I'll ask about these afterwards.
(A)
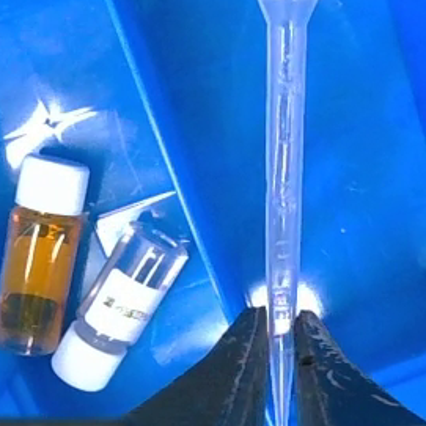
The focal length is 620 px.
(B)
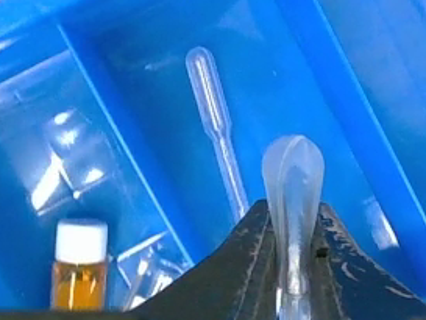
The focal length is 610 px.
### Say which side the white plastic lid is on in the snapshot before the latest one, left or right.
left

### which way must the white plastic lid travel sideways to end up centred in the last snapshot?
right

